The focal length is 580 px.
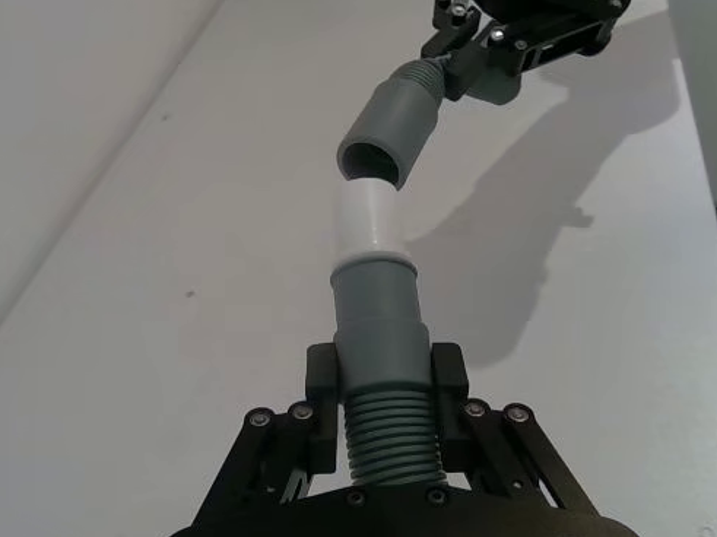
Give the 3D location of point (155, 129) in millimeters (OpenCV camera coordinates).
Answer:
(-211, -144, 606)

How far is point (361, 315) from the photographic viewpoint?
6.26 inches

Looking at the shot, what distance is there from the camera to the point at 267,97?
0.579 m

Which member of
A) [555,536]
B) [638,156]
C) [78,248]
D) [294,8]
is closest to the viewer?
[555,536]

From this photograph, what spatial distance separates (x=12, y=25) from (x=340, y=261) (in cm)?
47.8

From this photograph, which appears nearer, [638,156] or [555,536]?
[555,536]

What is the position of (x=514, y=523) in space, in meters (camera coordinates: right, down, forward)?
(0.029, 0.047, 0.103)

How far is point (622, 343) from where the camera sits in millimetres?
287

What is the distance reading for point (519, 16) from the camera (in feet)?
0.817

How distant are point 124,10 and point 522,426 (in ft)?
2.092

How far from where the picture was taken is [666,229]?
0.324m

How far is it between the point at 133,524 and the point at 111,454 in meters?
0.050

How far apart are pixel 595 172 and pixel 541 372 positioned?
15.3 cm

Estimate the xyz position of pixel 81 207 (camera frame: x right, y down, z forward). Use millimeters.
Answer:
(-264, -57, 551)

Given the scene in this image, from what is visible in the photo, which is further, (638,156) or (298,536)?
(638,156)

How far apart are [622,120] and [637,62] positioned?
7.2 centimetres

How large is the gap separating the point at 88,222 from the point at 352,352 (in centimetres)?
43.3

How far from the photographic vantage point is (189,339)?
37.9cm

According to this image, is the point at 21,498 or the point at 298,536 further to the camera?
the point at 21,498

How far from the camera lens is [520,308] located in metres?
0.320

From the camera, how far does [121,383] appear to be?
0.362 m

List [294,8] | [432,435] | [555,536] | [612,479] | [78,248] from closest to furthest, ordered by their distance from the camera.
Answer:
[555,536] < [432,435] < [612,479] < [78,248] < [294,8]

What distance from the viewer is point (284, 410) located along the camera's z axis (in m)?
0.319
